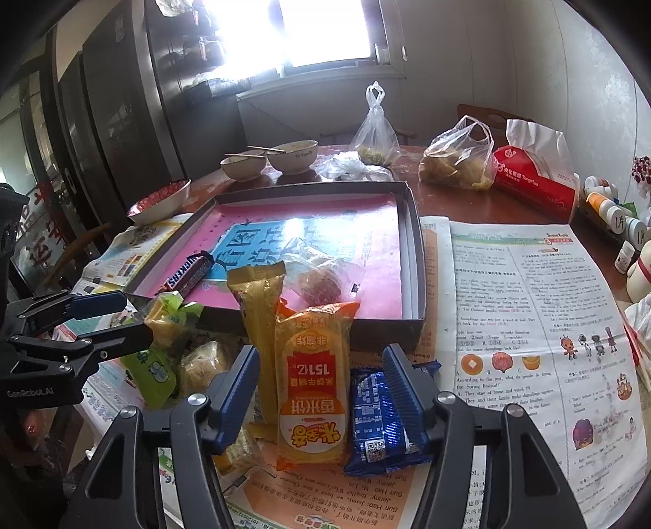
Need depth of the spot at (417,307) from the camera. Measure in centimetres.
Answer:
17.8
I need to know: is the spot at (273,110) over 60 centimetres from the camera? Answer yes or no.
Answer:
Yes
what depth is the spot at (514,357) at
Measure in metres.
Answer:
0.148
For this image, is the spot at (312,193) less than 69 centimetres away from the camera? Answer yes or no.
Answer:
Yes
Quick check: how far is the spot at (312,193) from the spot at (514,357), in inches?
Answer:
12.5
